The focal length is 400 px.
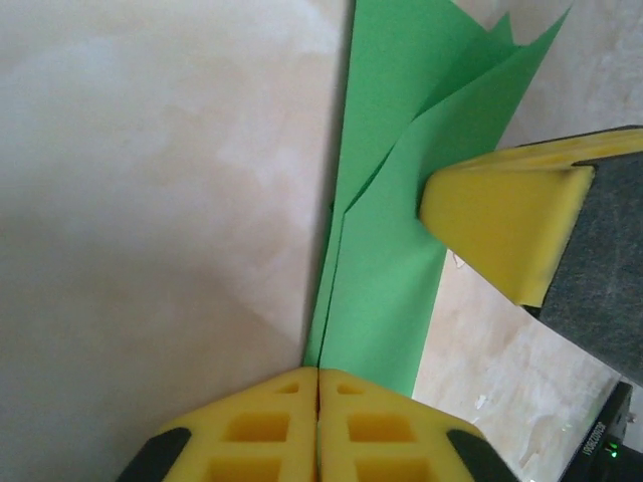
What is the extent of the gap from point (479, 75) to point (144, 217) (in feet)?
0.341

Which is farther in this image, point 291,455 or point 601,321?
point 601,321

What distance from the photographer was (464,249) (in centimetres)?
10.0

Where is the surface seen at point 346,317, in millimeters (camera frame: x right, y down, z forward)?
(8, 18, 98)

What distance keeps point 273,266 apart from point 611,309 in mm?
74

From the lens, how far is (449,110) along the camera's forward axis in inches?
4.31

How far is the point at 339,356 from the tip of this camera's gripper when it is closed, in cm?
0.9

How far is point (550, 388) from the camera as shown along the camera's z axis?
23.0 centimetres

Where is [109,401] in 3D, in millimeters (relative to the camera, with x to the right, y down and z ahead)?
(-34, 26, 65)

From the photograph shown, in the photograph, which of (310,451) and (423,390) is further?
(423,390)

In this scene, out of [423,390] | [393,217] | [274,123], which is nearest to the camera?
[274,123]

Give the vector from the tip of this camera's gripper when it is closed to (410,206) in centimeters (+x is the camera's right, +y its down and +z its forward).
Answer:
(2.5, -4.5, 1.3)

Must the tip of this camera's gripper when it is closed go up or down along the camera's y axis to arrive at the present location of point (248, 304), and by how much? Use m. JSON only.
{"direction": "up", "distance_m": 0.022}

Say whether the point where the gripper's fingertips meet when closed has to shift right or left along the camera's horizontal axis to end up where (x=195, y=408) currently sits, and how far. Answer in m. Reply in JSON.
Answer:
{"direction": "left", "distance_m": 0.024}

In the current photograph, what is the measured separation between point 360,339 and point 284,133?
5.5cm

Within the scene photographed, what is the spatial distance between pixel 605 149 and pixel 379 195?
5.3 centimetres

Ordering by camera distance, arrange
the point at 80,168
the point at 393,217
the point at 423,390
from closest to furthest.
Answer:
the point at 80,168 < the point at 393,217 < the point at 423,390

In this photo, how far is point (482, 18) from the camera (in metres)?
0.119

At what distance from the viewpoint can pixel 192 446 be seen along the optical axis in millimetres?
60

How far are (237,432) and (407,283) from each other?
6.0 cm

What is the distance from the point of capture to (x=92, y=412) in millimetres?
64

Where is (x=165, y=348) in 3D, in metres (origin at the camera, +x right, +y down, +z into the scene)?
(-0.027, 0.019, 0.070)

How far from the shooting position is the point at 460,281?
137 millimetres

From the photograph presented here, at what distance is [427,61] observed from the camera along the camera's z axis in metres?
0.102

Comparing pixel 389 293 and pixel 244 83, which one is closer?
pixel 244 83

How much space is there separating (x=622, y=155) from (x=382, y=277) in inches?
2.27

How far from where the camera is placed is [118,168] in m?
0.060
